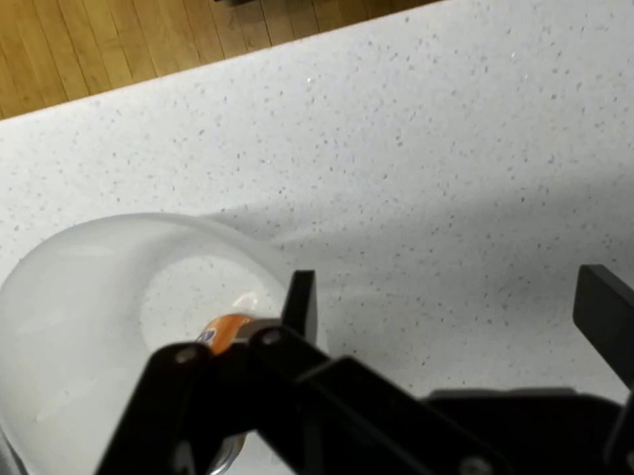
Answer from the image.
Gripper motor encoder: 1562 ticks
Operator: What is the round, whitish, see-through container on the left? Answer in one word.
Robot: Bowl
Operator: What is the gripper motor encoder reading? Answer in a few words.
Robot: 1562 ticks
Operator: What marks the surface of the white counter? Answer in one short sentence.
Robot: It is covered in small grey specks.
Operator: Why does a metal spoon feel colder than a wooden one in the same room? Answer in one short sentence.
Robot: Metal conducts heat away from your hand faster than wood does.
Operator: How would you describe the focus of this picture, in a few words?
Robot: Slightly soft and blurry
Operator: How far is the bowl seen at (81, 284) away from point (387, 269) in centimeters?
Robot: 20.3cm.
